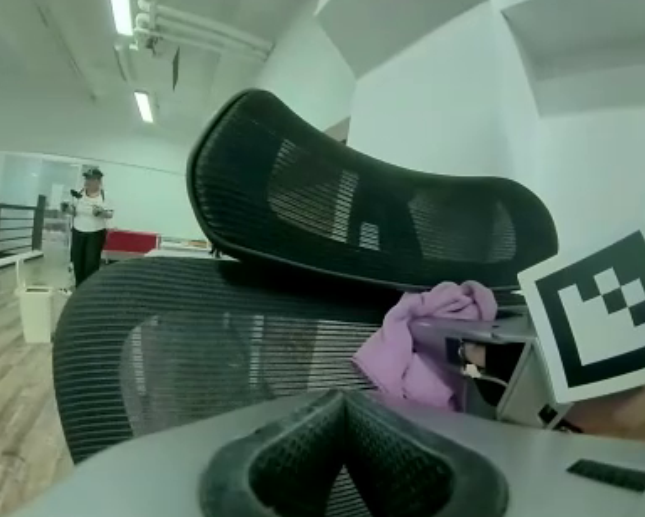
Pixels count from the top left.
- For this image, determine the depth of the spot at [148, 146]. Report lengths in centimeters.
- From the lens, the spot at [148, 146] is about 386.4 centimeters away.
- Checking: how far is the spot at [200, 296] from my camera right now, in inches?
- The distance from the camera to the spot at [200, 296] is 6.8 inches.
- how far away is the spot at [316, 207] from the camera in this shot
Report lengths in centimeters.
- The range from the camera to the spot at [316, 207] is 18.4 centimeters.
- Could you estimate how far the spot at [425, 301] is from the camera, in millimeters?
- The spot at [425, 301] has a depth from the camera of 202 millimeters.
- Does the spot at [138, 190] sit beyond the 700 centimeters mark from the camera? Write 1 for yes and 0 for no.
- 0
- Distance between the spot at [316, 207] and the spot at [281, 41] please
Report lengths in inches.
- The distance of the spot at [316, 207] from the spot at [281, 41] is about 96.9 inches.
